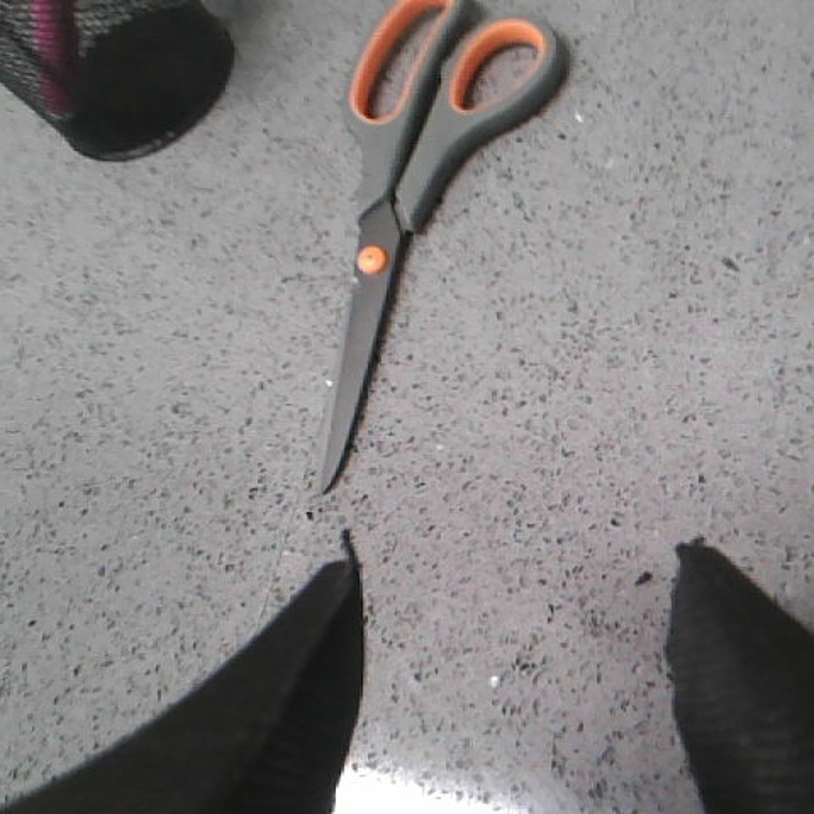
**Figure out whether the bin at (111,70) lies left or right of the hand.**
left

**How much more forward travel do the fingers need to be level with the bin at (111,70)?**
about 24 centimetres

